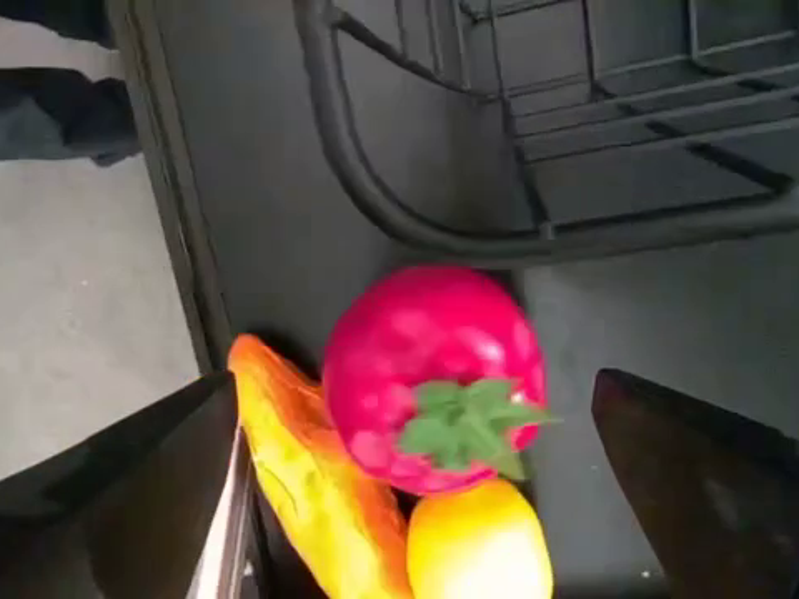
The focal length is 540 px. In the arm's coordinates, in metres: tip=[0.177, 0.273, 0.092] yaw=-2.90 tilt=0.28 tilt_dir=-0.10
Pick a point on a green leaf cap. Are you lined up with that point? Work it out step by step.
Green leaf cap: at (465, 423)
Going straight down, the gripper lands at: (453, 329)
Offset right in the image: about 0.005 m
Offset up in the image: about -0.023 m
Image right, in the arm's axes = (cos(yaw), sin(yaw)) = (cos(-2.90), sin(-2.90)) = (-0.971, -0.239)
Image up, in the arm's axes = (-sin(yaw), cos(yaw)) = (0.239, -0.971)
Move = offset right * image right + offset up * image up = 0.005 * (-0.971, -0.239) + (-0.023) * (0.239, -0.971) = (-0.010, 0.021) m
Target = tip + move = (0.177, 0.273) + (-0.010, 0.021) = (0.167, 0.294) m
Length of the move = sqrt((-0.010)^2 + 0.021^2) = 0.023 m
Lined up (within 0.02 m)? 0.023 >= 0.02, so no
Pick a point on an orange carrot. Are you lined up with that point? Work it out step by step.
Orange carrot: at (307, 485)
Going straight down, the gripper lands at: (453, 329)
Offset right in the image: about -0.053 m
Offset up in the image: about -0.070 m
Image right, in the arm's axes = (cos(yaw), sin(yaw)) = (cos(-2.90), sin(-2.90)) = (-0.971, -0.239)
Image up, in the arm's axes = (-sin(yaw), cos(yaw)) = (0.239, -0.971)
Move = offset right * image right + offset up * image up = -0.053 * (-0.971, -0.239) + (-0.070) * (0.239, -0.971) = (0.035, 0.081) m
Target = tip + move = (0.177, 0.273) + (0.035, 0.081) = (0.212, 0.354) m
Length of the move = sqrt(0.035^2 + 0.081^2) = 0.088 m
Lined up (within 0.02 m)? 0.088 >= 0.02, so no
